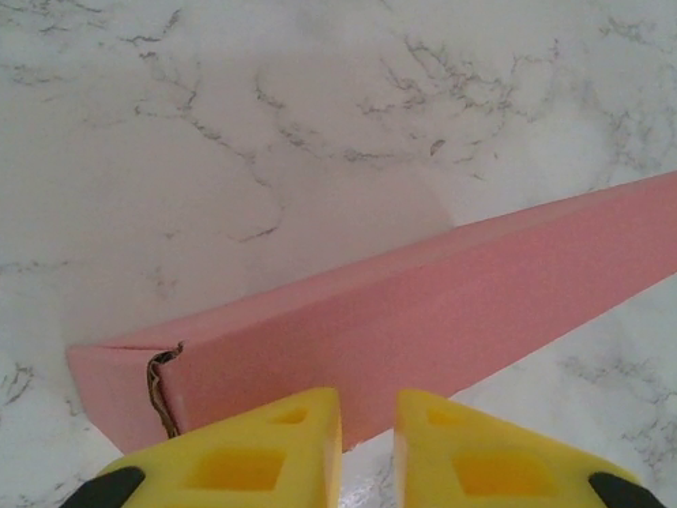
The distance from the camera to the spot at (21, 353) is 18 centimeters.
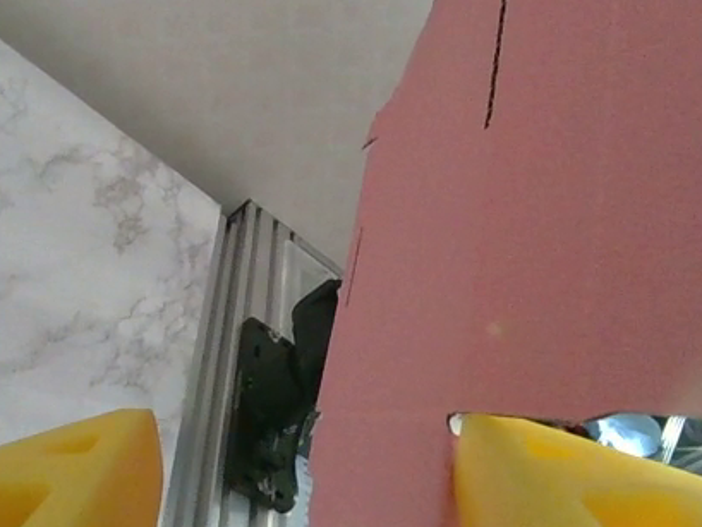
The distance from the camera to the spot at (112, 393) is 52 centimeters.
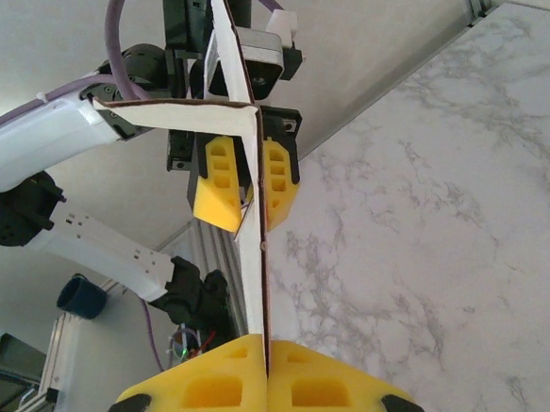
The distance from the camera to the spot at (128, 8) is 61 centimeters.
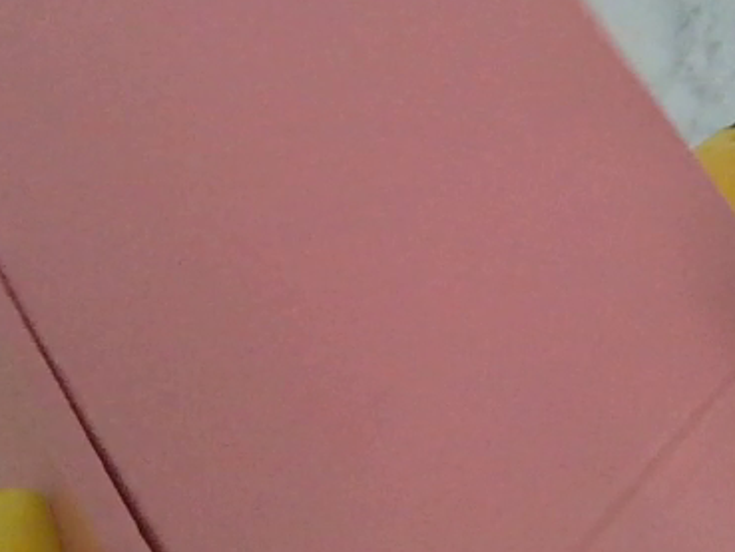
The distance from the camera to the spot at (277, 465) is 10 centimeters.
